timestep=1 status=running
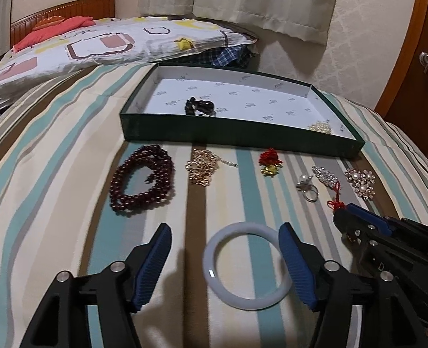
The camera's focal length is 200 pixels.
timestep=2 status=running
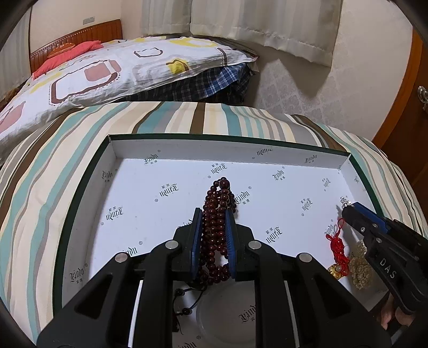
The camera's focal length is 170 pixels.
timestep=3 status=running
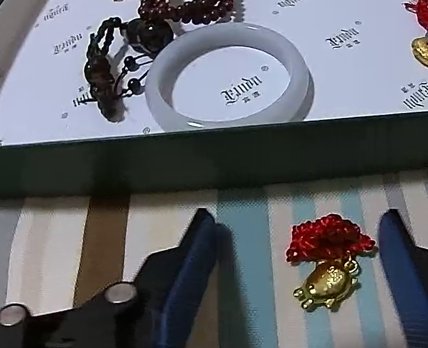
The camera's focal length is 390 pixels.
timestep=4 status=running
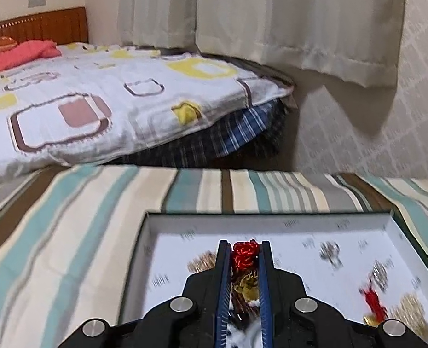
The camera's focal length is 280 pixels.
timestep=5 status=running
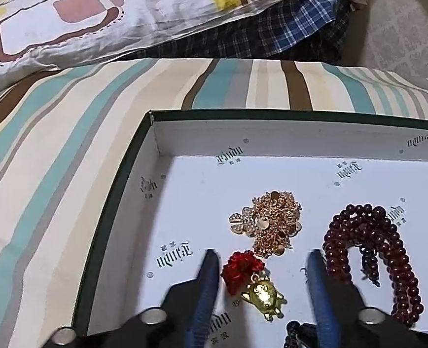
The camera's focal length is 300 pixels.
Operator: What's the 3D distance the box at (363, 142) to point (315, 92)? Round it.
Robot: 0.07 metres.
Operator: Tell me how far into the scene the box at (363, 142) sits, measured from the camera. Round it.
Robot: 0.18 metres.
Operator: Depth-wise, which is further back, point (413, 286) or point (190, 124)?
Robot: Point (190, 124).
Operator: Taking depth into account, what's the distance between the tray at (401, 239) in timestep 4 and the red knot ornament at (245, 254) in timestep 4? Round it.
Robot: 0.31 metres.
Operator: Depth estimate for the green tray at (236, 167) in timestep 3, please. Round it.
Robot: 0.13 metres.
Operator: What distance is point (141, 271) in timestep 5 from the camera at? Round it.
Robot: 0.14 metres.
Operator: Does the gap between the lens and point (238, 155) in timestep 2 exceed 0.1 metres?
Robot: Yes.
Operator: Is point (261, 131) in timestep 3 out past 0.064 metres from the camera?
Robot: Yes.
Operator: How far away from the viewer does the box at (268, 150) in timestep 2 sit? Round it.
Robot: 0.18 metres.
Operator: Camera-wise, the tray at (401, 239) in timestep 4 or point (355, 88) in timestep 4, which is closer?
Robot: The tray at (401, 239) in timestep 4.
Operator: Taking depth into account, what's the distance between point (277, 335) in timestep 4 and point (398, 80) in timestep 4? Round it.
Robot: 0.92 metres.
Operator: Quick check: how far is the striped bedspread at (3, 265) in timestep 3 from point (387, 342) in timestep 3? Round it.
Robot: 0.14 metres.
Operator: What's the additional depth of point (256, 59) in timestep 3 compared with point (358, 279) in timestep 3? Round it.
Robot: 0.06 metres.
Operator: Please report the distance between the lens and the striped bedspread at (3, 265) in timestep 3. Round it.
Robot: 0.14 metres.
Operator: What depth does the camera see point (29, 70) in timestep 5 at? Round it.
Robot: 0.38 metres.
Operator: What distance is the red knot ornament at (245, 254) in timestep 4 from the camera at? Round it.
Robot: 0.11 metres.
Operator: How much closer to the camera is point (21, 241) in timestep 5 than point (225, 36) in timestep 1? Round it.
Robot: 0.65 metres.
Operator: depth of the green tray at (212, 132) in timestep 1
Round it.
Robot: 0.22 metres.
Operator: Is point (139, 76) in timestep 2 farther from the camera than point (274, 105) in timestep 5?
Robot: Yes.
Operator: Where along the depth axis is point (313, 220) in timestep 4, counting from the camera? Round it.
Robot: 0.34 metres.
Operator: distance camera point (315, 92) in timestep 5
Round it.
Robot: 0.23 metres.
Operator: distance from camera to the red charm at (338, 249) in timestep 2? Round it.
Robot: 0.12 metres.
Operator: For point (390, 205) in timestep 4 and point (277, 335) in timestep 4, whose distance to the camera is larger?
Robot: Point (390, 205) in timestep 4.
